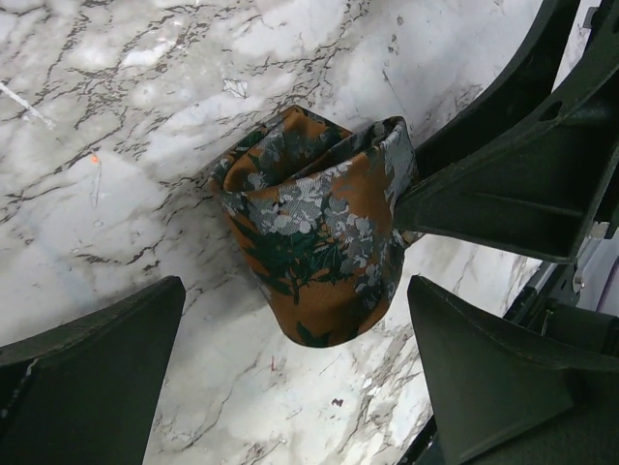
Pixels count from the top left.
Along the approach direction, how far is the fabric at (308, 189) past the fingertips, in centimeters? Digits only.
1.3

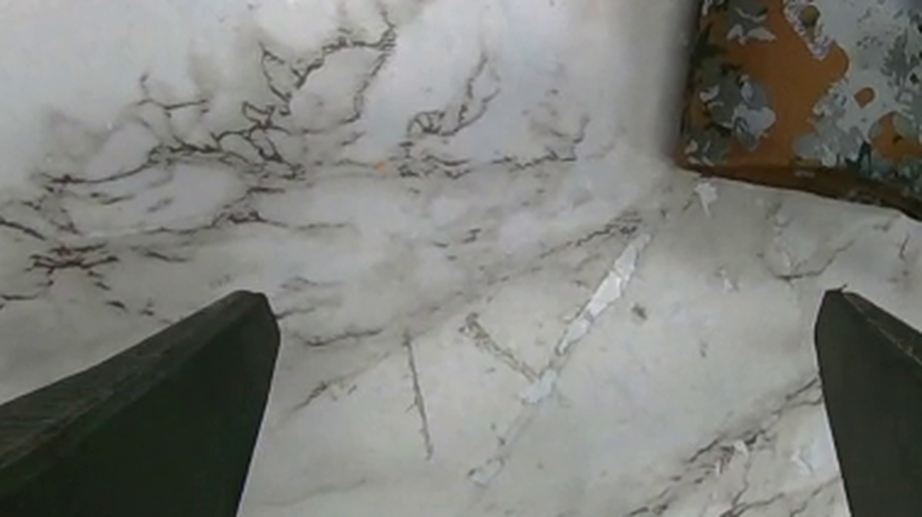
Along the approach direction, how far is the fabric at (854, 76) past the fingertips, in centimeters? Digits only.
8.7

